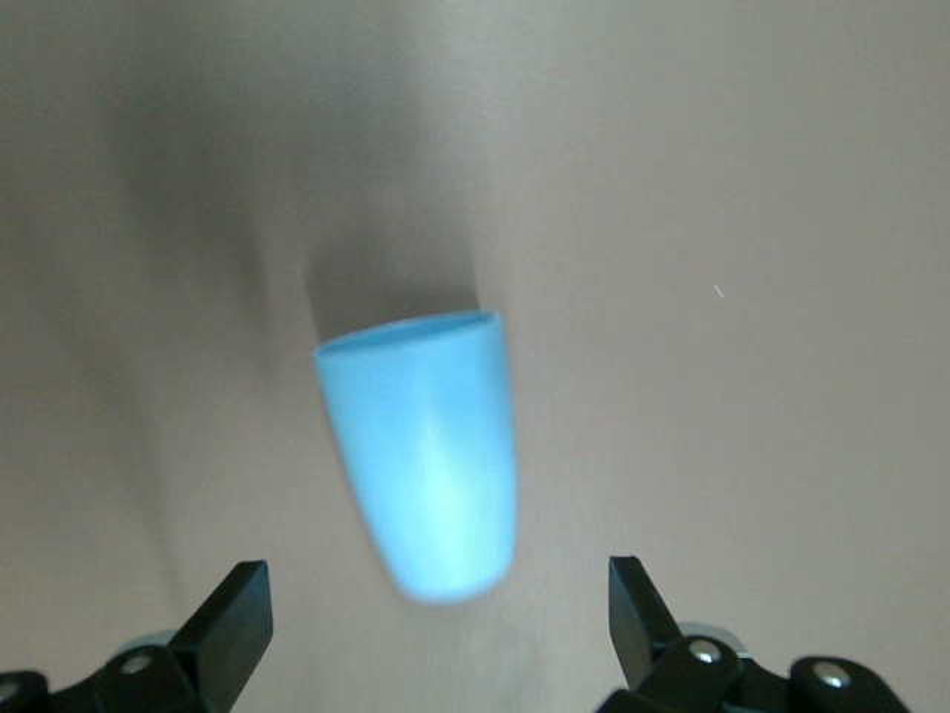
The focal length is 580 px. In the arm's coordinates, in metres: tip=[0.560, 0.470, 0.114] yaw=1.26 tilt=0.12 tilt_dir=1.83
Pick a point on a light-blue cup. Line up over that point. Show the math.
Light-blue cup: pixel (417, 389)
Spot straight below the gripper: (434, 511)
Gap right in the image ≈ -0.006 m
Gap up in the image ≈ 0.048 m
Image right, in the arm's axes = (cos(yaw), sin(yaw)) = (cos(1.26), sin(1.26)) = (0.306, 0.952)
Image up, in the arm's axes = (-sin(yaw), cos(yaw)) = (-0.952, 0.306)
Move = gap right × image right + gap up × image up = -0.006 × (0.306, 0.952) + 0.048 × (-0.952, 0.306) = (-0.048, 0.009) m
Target = tip + move = (0.560, 0.470) + (-0.048, 0.009) = (0.512, 0.479) m
Length of the move = √((-0.048)² + 0.009²) = 0.049 m
Lined up to begin with (within 0.02 m)? 0.049 ≥ 0.02, so no
